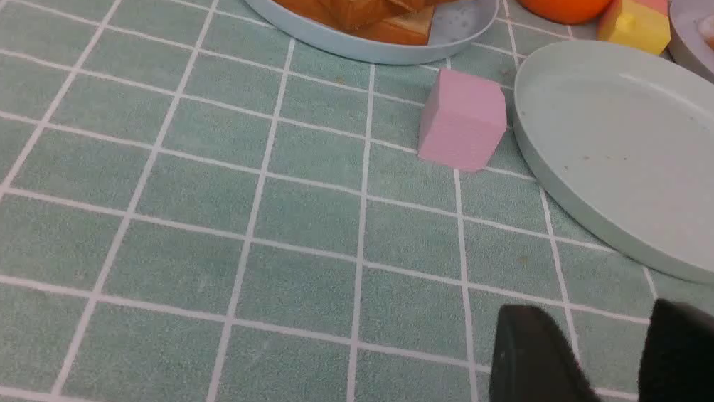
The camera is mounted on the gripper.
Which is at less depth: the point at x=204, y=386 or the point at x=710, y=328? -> The point at x=710, y=328.
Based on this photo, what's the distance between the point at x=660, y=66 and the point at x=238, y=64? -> Approximately 285 millimeters.
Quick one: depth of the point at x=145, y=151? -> Approximately 299 millimeters.
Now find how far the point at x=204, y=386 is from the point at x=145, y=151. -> Approximately 122 millimeters.
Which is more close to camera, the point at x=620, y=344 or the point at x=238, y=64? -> The point at x=620, y=344.
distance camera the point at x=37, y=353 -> Approximately 221 millimeters.
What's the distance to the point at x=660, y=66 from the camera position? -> Approximately 441 millimeters.
